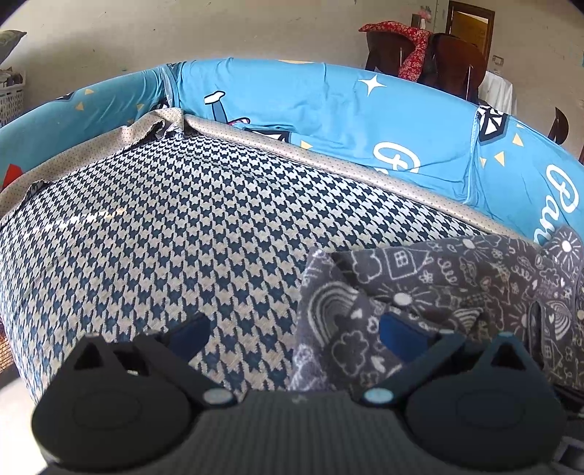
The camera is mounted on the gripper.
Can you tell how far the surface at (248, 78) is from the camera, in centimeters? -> 47 centimeters.
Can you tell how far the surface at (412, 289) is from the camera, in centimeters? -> 24 centimeters.
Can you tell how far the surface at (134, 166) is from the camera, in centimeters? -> 41 centimeters.
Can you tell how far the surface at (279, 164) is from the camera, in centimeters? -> 42 centimeters.
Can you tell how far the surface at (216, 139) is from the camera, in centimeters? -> 51 centimeters.
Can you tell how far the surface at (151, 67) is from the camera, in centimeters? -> 80 centimeters.
